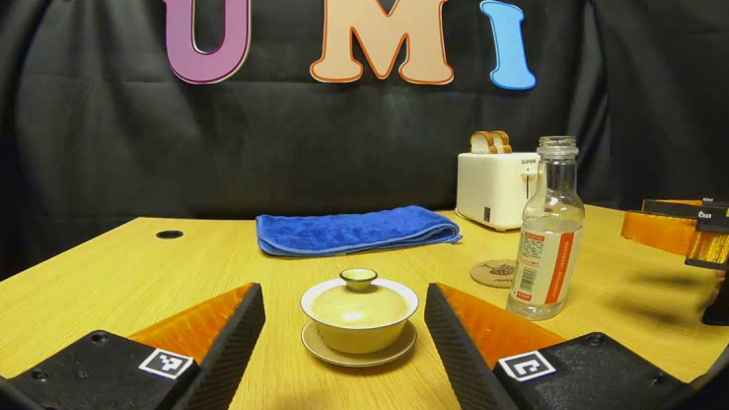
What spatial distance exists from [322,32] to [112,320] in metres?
0.710

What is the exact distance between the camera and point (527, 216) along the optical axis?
0.265 metres

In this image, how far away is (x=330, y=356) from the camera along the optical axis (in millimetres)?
216

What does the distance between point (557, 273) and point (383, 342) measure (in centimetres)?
16.8

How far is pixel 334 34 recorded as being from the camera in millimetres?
604

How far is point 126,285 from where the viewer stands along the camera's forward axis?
30.5 centimetres

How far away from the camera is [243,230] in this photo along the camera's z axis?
61.6 cm

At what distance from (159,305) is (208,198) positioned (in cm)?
43.6

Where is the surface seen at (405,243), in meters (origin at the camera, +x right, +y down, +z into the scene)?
(0.070, 0.076, 0.530)

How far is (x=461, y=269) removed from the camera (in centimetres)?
42.1

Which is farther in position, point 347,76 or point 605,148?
point 605,148

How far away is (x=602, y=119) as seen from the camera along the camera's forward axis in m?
0.815

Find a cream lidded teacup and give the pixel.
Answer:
(359, 312)

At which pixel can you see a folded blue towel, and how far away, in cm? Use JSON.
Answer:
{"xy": [356, 232], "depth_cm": 53.5}

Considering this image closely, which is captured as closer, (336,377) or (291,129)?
(336,377)

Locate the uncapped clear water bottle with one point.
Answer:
(547, 243)

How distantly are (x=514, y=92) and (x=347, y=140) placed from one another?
477 millimetres

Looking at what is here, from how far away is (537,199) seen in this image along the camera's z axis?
0.260 meters

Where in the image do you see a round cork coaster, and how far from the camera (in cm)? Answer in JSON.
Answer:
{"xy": [495, 273], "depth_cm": 38.7}

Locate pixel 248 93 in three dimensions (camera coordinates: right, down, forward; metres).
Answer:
(-0.255, -0.272, 0.614)

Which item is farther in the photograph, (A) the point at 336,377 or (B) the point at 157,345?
(A) the point at 336,377
